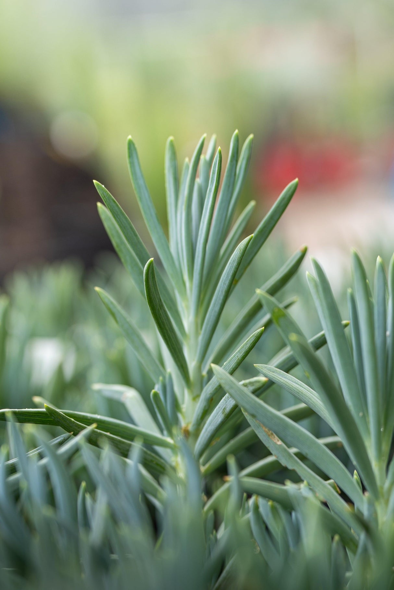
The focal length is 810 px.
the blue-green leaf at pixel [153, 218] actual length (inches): 2.0
